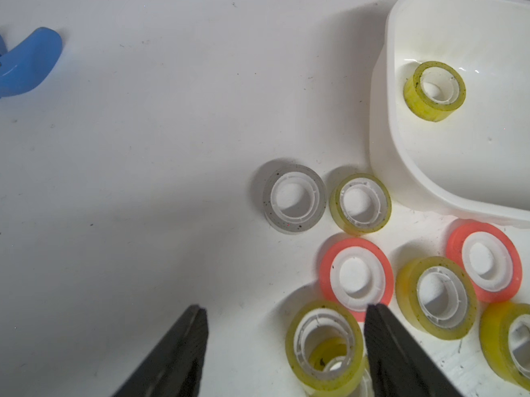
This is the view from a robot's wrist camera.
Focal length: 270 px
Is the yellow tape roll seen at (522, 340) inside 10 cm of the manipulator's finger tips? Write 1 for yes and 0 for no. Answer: 0
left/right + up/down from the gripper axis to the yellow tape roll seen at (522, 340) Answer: right: 17.0 cm, down: 10.9 cm
